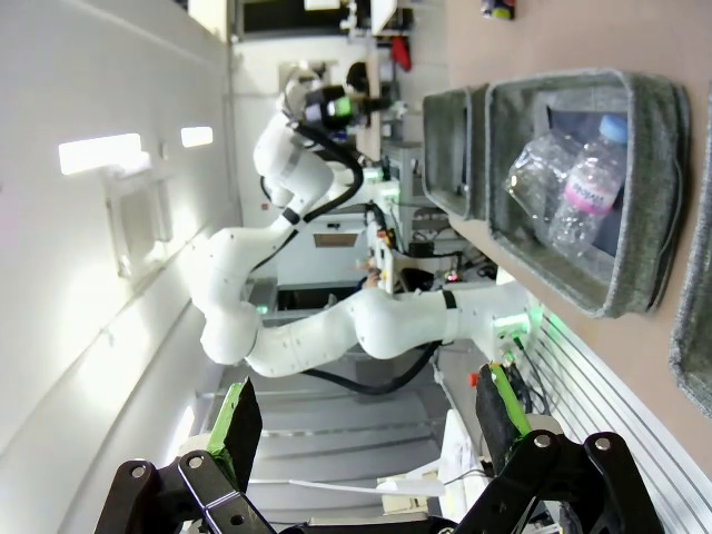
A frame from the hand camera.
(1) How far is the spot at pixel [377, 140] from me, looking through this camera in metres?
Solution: 2.19 m
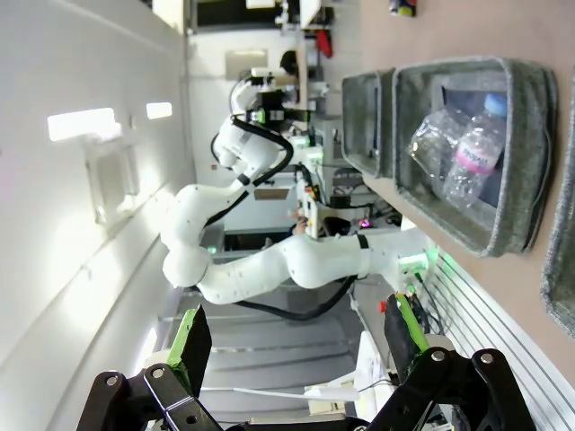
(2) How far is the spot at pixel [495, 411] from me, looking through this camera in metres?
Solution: 0.07 m
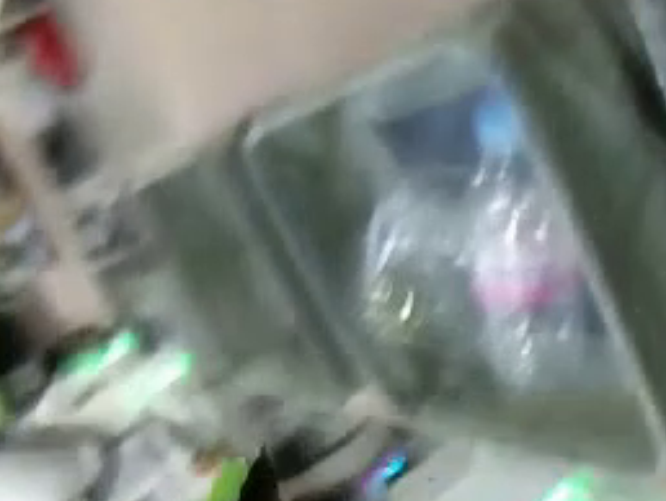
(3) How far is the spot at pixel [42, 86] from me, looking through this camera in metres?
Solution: 5.57 m
